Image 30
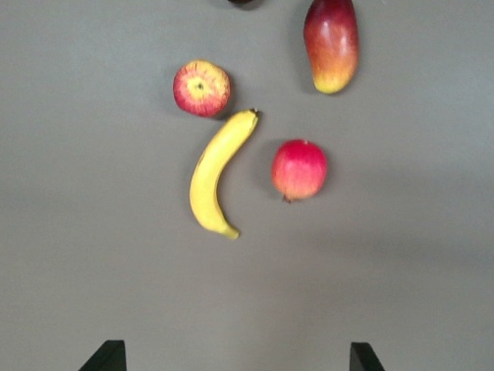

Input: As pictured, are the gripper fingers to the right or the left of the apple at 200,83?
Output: right
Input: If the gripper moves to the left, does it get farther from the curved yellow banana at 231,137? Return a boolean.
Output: False
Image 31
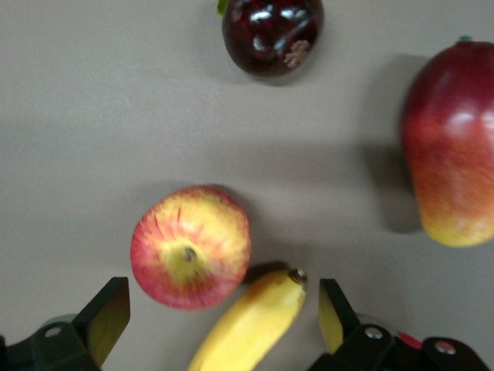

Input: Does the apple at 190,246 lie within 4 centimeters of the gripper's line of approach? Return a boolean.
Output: True
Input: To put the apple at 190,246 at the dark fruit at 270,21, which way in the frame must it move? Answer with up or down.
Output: up
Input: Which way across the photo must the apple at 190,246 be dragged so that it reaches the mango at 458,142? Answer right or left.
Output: right
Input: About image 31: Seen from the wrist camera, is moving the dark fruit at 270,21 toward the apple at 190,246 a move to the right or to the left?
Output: left
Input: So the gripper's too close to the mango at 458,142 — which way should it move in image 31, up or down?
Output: down
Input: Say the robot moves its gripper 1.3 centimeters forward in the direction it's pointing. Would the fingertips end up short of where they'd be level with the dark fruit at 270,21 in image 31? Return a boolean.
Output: True
